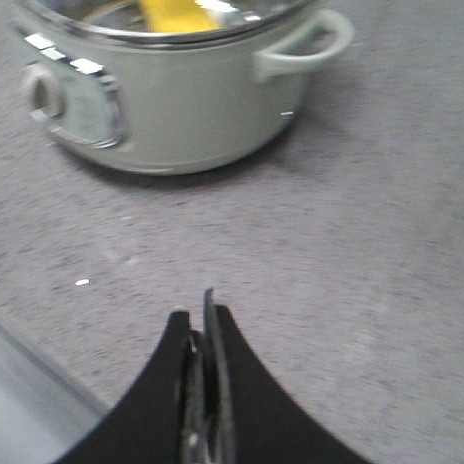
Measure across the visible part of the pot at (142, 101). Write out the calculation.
True size ≈ 21.4 cm
Opposite edges: (23, 79), (307, 79)
Size in pixels = 307 - 23 = 284 px
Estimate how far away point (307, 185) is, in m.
0.42
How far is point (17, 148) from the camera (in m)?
0.44
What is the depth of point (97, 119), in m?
0.35
